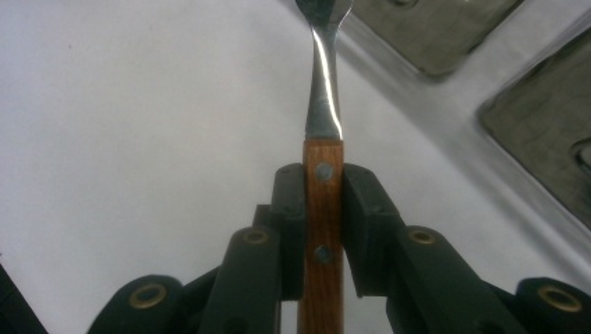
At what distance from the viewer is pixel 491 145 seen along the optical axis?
0.160 meters

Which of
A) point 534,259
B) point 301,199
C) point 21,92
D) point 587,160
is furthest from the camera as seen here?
point 21,92

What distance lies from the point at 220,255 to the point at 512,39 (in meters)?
0.200

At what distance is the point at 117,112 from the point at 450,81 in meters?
0.190

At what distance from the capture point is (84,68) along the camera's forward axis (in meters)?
0.181

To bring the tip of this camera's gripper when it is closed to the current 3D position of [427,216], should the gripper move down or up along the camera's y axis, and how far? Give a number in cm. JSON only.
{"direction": "down", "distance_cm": 1.9}

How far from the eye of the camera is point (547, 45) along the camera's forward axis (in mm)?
167

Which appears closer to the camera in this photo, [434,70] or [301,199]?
[301,199]

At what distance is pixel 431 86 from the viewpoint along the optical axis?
167mm

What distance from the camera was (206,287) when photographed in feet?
0.207

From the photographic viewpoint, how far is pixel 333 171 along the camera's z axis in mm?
83

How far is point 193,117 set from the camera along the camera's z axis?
0.172m

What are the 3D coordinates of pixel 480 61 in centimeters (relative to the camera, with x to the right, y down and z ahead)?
(10.3, -5.9, 16.8)

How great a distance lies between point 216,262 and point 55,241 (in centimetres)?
9.0

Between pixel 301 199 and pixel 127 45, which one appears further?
pixel 127 45

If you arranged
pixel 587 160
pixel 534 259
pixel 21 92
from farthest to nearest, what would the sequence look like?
1. pixel 21 92
2. pixel 534 259
3. pixel 587 160

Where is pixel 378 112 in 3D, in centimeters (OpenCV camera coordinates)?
(4.6, -3.0, 16.6)

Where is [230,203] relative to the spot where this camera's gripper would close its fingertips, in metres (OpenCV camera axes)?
(-0.043, 0.013, 0.050)

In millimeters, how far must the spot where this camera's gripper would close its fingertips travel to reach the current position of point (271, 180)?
55

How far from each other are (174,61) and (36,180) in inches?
4.04

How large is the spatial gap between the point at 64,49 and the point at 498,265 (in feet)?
0.895

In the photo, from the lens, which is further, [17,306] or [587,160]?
[17,306]

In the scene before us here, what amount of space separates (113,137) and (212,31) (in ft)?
0.277

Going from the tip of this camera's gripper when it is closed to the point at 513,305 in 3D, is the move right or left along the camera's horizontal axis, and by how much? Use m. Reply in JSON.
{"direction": "right", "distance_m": 0.032}

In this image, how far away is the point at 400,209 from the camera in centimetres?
15.7

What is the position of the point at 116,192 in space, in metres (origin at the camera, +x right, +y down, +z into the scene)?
(-0.099, 0.014, 0.166)

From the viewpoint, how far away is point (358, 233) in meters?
0.072
